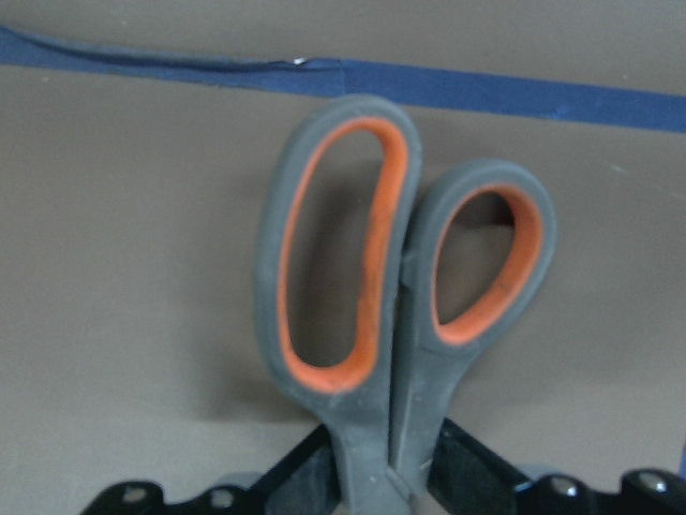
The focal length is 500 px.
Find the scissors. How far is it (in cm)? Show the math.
Position in the image: (382, 401)
Endpoints: (257, 250), (474, 359)
Size in pixels = sqrt((474 - 257)**2 + (359 - 250)**2) = 243 px
Real size ~ 6.3 cm
Distance from the camera = focal length * real size / size in pixels = 500 * 6.3 / 243 = 13.0 cm
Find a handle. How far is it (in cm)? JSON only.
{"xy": [434, 351], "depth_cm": 12.1}
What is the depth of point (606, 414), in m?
0.151
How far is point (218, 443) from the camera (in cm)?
14.5
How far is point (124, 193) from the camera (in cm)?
13.2
